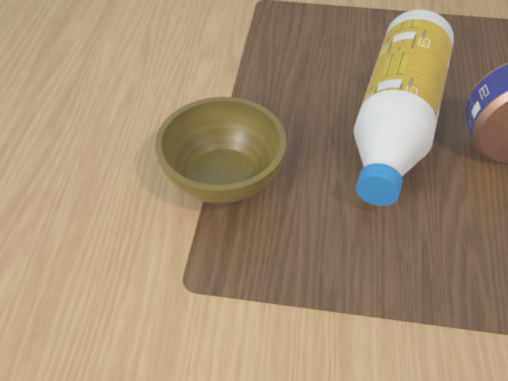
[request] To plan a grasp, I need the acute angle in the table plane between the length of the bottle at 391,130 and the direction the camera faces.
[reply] 20 degrees
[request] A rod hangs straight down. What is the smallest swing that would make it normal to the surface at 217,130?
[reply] 55 degrees
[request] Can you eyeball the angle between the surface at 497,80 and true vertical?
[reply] 43 degrees
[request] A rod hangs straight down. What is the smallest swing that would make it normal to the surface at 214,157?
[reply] 0 degrees
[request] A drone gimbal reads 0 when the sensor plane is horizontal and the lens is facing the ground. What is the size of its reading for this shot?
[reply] 40 degrees
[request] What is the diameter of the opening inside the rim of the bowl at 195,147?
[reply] 3 inches
